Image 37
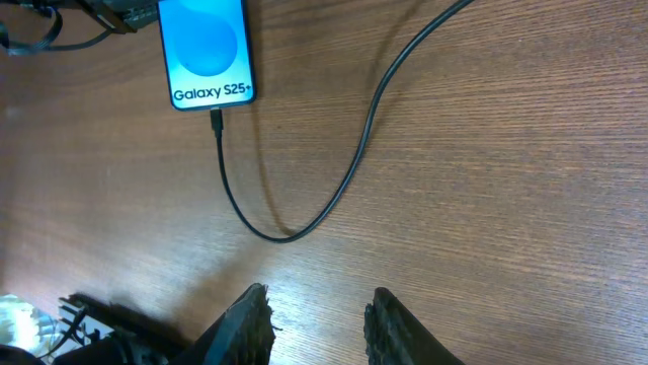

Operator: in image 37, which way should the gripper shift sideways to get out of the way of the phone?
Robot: right
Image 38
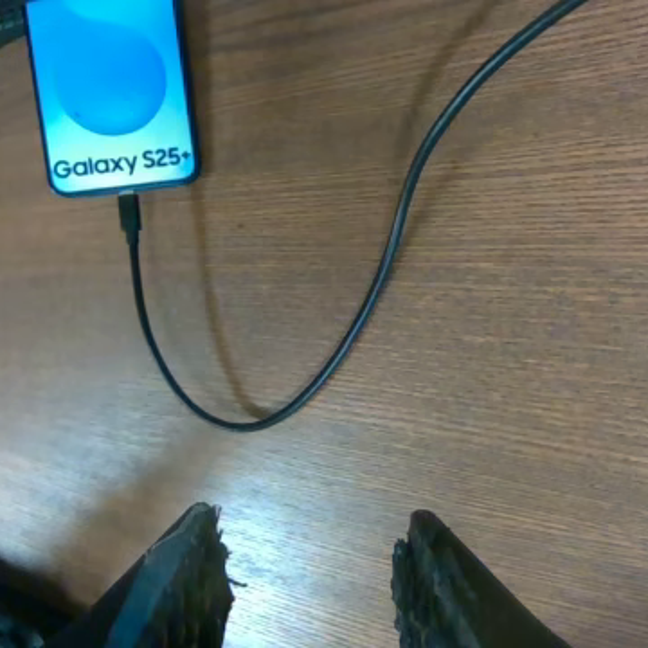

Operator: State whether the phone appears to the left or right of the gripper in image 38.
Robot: left
